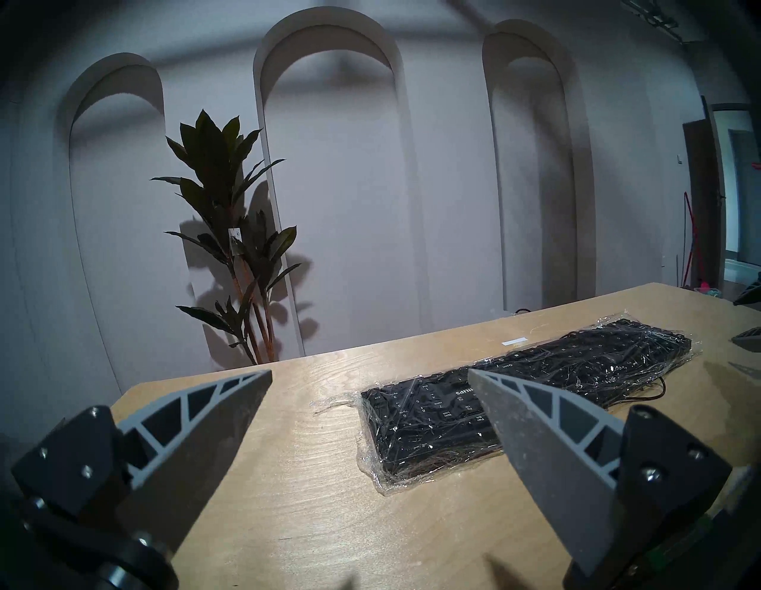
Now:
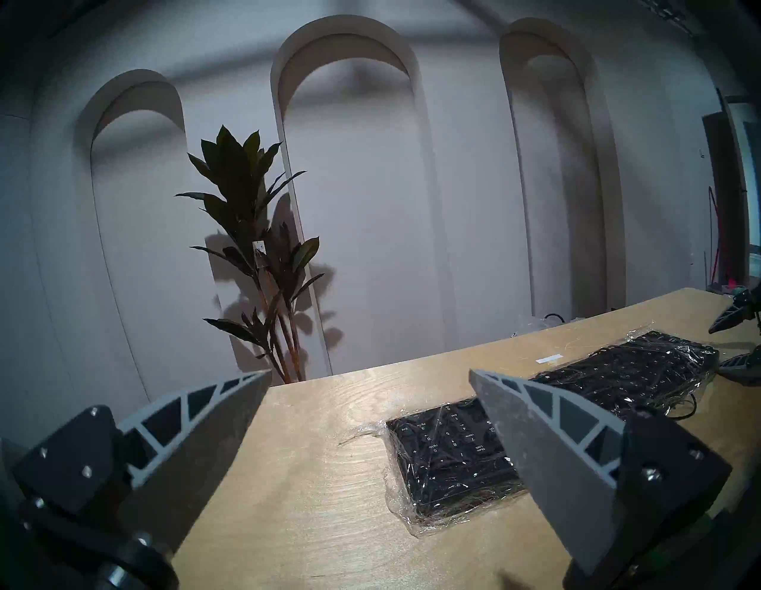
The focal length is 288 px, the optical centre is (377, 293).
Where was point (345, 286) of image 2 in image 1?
[322, 277]
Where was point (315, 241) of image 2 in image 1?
[293, 230]
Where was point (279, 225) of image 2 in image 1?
[256, 213]
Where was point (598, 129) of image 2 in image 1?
[576, 131]
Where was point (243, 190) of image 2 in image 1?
[220, 176]
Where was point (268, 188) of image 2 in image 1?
[246, 175]
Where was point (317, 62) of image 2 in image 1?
[301, 52]
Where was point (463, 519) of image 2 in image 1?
[428, 479]
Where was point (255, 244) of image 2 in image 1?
[231, 231]
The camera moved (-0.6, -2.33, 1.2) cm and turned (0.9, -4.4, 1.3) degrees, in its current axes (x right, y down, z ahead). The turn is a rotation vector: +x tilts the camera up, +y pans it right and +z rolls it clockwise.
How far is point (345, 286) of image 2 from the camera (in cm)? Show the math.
In image 1: (322, 277)
Lens distortion: small
Without the rotation = (322, 277) rotated by (-0.9, 4.4, -1.3) degrees = (344, 283)
Parallax in y = 283 - 286 = -3 px, too small to triangulate
Depth ≈ 183.7 cm
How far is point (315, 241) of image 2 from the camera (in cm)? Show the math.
In image 1: (293, 230)
Lens distortion: small
Without the rotation = (293, 230) rotated by (-0.9, 4.4, -1.3) degrees = (315, 238)
Parallax in y = 238 - 241 = -3 px, too small to triangulate
Depth ≈ 148.1 cm
